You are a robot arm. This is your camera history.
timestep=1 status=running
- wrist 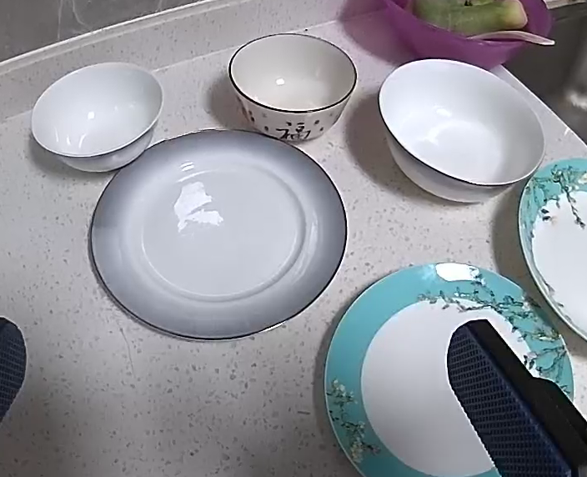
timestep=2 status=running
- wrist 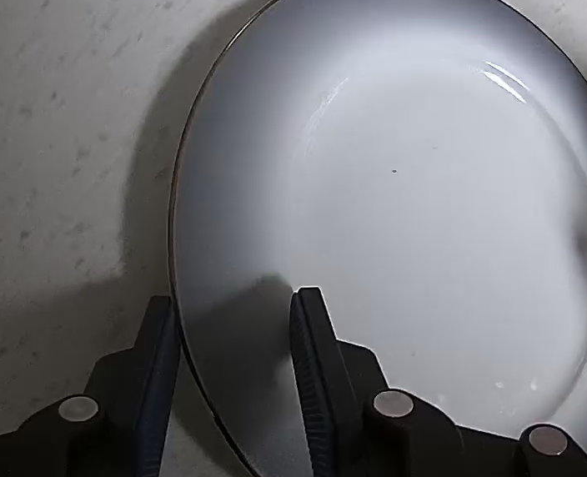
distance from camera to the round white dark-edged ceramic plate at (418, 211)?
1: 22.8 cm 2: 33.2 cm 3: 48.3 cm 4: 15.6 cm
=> 4
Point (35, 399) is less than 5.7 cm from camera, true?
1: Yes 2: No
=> 2
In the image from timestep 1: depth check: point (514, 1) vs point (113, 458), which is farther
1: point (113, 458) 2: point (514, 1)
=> 2
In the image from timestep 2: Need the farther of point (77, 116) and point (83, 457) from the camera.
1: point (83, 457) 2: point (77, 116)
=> 2
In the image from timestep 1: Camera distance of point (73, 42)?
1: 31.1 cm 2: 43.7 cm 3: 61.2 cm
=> 2
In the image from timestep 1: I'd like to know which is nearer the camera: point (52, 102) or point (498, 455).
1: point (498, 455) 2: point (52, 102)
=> 1
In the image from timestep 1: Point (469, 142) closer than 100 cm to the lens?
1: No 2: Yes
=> 2
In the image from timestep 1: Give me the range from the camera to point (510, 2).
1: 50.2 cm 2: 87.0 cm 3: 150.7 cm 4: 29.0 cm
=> 1
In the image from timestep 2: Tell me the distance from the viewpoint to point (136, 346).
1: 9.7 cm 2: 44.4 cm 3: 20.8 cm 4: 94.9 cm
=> 1
